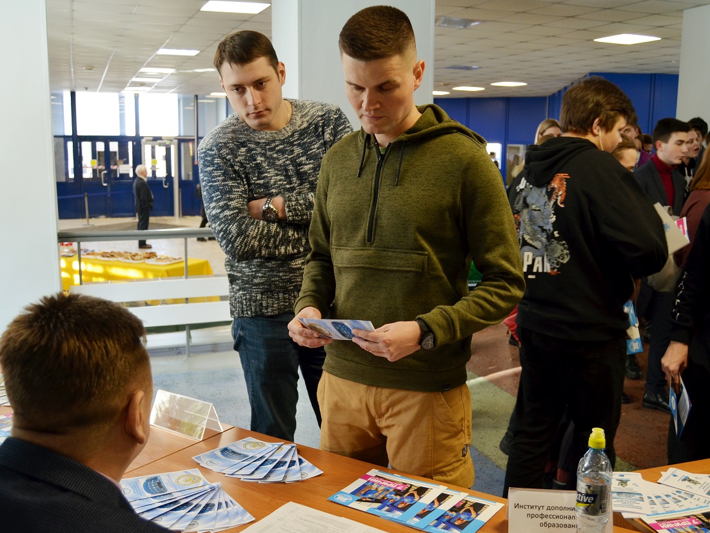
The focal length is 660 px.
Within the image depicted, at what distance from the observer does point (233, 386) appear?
15.2ft

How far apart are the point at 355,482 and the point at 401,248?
0.57 m

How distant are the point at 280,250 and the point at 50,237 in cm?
282

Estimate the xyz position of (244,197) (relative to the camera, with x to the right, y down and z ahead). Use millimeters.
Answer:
(-363, -227, 2170)

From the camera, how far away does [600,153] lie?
224cm

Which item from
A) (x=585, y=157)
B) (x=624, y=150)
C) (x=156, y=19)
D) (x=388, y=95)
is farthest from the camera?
(x=156, y=19)

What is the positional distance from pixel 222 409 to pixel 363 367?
275 centimetres

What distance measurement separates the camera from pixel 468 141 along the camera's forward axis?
5.22ft

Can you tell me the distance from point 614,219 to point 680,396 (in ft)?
2.17

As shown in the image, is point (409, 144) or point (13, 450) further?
point (409, 144)

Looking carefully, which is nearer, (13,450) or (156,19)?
(13,450)

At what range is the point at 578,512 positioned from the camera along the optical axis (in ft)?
4.21

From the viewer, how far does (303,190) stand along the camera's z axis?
222 cm

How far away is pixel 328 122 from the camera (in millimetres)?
2298

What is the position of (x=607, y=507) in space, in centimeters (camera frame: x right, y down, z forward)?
(50, 47, 128)

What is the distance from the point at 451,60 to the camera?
13.0m

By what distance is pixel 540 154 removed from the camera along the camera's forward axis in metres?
2.39

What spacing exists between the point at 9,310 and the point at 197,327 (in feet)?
5.32

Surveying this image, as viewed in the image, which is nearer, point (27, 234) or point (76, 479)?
point (76, 479)

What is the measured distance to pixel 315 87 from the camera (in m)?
4.63

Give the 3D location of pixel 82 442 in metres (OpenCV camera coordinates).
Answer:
(-0.40, 0.26, 0.99)

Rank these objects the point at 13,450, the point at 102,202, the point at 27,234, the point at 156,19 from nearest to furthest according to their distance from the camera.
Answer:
the point at 13,450 → the point at 27,234 → the point at 156,19 → the point at 102,202

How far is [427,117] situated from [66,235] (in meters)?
3.45
